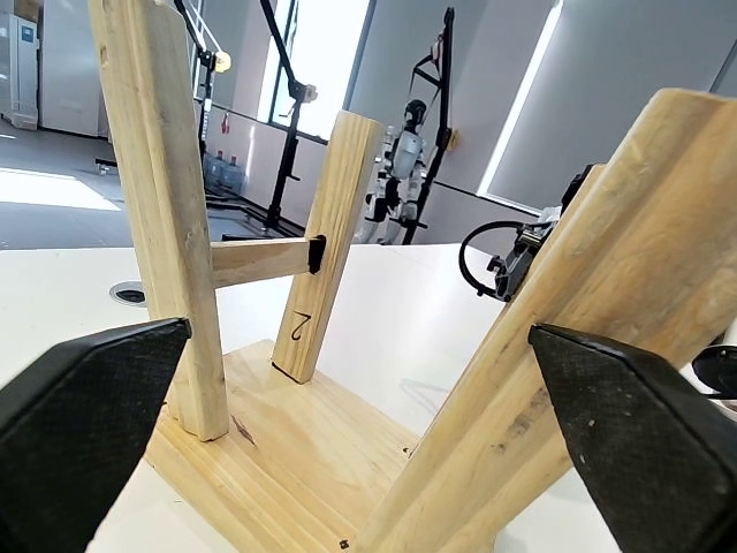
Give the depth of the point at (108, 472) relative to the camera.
7.0 centimetres
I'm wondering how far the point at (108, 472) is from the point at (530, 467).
11.8 centimetres
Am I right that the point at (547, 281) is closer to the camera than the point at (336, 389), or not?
yep
